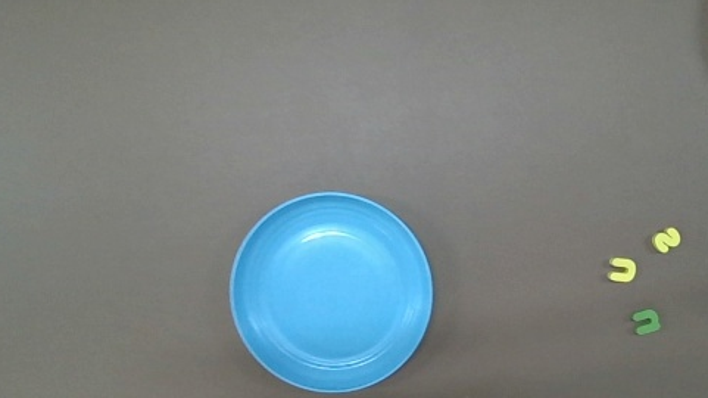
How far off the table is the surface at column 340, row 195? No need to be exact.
around 25 millimetres
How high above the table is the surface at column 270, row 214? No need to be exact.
around 28 millimetres
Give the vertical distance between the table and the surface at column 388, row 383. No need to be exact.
around 0 millimetres
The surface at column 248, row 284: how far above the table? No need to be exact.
around 16 millimetres
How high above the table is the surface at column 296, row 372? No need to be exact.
around 15 millimetres
